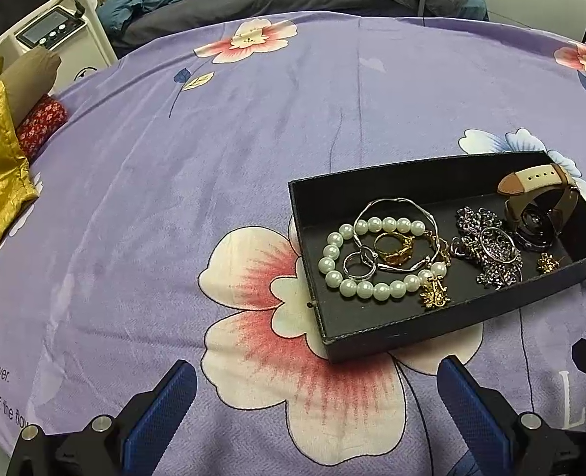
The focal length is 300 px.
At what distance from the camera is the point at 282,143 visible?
0.255 meters

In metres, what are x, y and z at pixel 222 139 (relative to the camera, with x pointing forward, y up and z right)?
(0.272, 0.095, -0.068)

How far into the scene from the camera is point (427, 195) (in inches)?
7.37

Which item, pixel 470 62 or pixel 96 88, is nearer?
pixel 470 62

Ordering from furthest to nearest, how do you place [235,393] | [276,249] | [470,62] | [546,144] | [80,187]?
[470,62] > [80,187] > [546,144] > [276,249] > [235,393]

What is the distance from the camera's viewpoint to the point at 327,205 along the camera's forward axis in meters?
0.183

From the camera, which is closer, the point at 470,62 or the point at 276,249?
the point at 276,249

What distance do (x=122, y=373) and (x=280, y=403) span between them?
106 millimetres

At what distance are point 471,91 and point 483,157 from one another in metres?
0.178

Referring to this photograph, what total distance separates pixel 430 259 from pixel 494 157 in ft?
0.285

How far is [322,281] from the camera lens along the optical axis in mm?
174

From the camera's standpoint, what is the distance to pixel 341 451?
12.1 cm

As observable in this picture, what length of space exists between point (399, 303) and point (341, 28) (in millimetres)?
457

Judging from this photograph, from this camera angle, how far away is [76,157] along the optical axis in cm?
31.9

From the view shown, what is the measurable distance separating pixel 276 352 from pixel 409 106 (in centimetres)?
26.1

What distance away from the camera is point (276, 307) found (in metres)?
0.169

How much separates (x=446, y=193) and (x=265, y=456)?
0.198 metres

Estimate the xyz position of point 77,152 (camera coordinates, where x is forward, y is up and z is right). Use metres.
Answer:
(0.326, 0.127, -0.298)

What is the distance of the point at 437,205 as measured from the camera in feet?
0.630

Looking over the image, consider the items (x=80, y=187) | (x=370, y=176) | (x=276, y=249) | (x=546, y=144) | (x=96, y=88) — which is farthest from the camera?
(x=96, y=88)

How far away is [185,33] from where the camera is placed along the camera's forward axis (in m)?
0.477

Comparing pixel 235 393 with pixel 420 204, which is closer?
pixel 235 393

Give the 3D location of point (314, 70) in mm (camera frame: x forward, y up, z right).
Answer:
(329, 207, 22)
